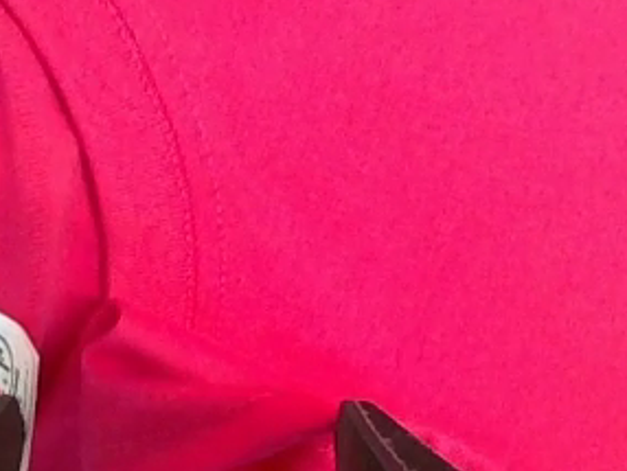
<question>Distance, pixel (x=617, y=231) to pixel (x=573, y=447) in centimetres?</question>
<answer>about 5.6 centimetres</answer>
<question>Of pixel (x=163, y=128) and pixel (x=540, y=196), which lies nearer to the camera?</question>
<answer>pixel (x=163, y=128)</answer>
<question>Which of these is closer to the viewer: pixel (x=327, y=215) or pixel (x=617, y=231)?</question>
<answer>pixel (x=327, y=215)</answer>
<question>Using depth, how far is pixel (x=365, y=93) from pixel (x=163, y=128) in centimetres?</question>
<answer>about 4.4 centimetres</answer>
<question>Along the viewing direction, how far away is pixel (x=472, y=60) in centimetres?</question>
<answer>about 19.2 centimetres</answer>
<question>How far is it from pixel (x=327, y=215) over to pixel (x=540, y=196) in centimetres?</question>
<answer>about 5.2 centimetres</answer>
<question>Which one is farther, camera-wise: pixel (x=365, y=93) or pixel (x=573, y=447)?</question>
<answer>pixel (x=573, y=447)</answer>
